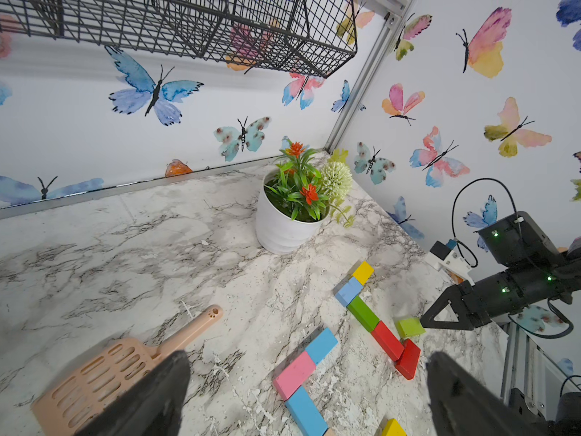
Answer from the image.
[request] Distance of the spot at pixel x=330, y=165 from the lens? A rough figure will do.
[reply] ~0.43m
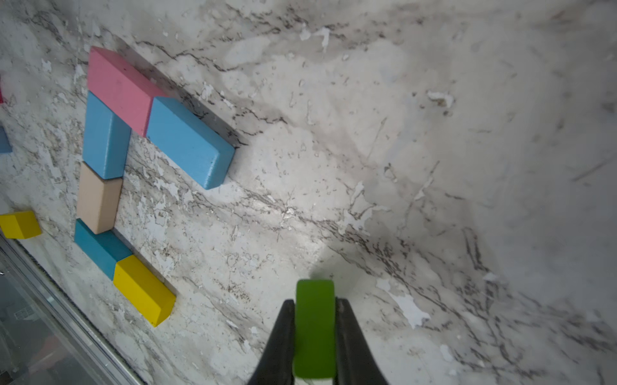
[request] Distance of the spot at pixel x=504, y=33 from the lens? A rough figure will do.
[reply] ~0.08m
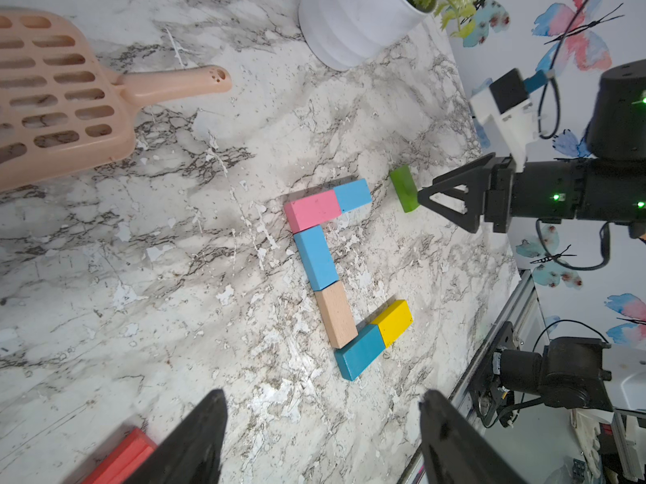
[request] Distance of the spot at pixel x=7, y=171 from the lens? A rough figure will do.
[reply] ~0.15m
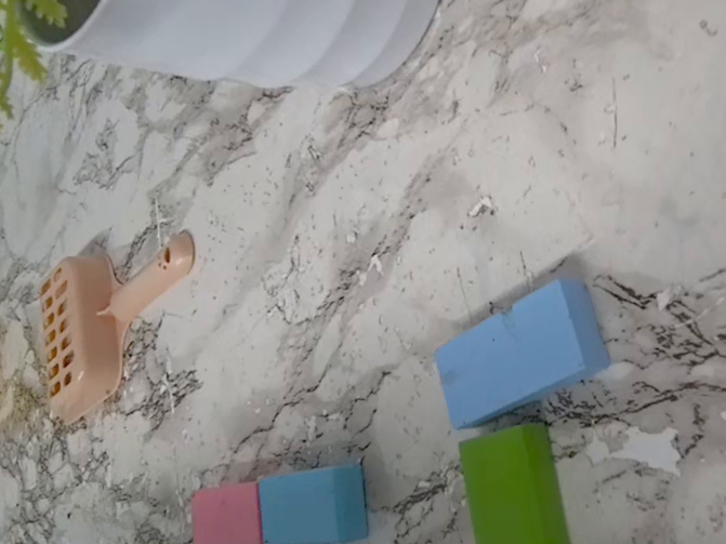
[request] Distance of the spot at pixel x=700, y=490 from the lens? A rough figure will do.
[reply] ~0.19m
